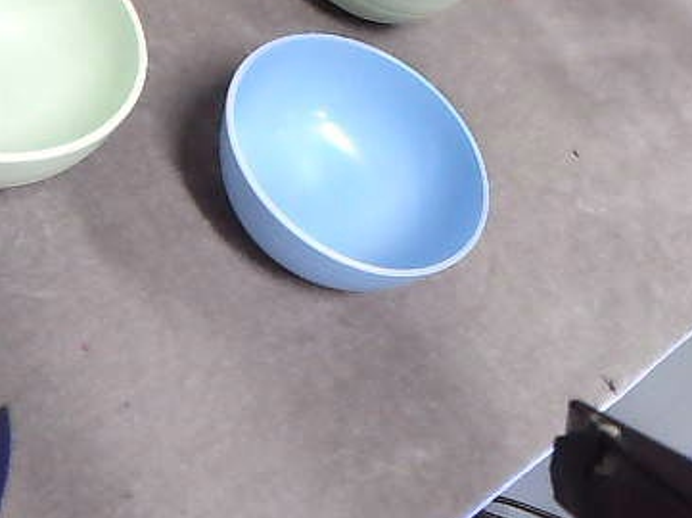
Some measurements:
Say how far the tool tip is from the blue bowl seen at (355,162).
I estimate 340 millimetres.

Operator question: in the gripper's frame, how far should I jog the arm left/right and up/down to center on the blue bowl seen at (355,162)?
It's 37 millimetres right and 42 millimetres down.

